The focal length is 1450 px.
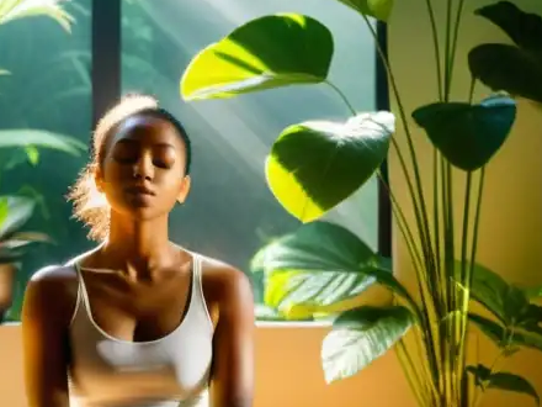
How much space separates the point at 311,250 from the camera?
144 inches

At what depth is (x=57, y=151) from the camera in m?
4.12

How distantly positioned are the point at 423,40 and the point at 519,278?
0.71 meters

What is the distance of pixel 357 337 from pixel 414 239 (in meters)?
0.55

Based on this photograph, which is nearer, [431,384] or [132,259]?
[132,259]

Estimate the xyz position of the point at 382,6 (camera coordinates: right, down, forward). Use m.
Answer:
(0.27, -0.47, 3.53)

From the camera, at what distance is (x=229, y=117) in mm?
4182

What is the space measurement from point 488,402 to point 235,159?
970mm

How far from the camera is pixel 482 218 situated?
13.3 ft

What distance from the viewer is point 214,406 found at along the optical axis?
9.53 feet

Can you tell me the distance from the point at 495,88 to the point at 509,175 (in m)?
0.67

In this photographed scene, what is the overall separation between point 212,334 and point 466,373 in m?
0.98

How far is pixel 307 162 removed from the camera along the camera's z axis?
10.6ft

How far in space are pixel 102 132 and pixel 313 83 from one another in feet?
2.40

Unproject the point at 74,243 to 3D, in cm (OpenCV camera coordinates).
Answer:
(-56, 11, 411)

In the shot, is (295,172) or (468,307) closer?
(295,172)

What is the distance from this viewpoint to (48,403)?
2.79 meters

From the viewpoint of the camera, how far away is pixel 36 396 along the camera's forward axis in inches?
110

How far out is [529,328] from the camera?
3.63 meters

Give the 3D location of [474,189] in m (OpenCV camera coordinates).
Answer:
(0.56, -0.04, 4.07)

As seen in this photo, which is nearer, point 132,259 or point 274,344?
point 132,259
